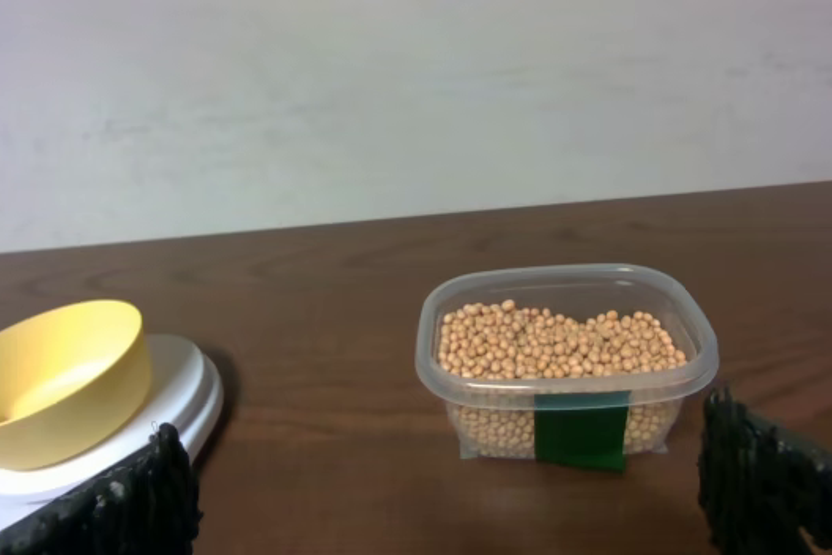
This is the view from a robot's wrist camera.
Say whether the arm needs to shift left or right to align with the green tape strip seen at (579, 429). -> Right.
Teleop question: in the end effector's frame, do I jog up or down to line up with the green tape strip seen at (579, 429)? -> It's down.
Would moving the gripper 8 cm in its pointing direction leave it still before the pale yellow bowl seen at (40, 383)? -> yes
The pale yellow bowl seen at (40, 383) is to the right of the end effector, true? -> no
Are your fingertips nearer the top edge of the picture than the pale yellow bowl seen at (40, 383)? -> No.
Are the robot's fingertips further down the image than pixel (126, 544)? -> No.
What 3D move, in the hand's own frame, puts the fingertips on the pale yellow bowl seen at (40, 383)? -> Go 0.261 m left, 0.132 m down and 0.206 m forward.
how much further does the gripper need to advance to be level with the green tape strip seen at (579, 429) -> Something like 0.142 m.
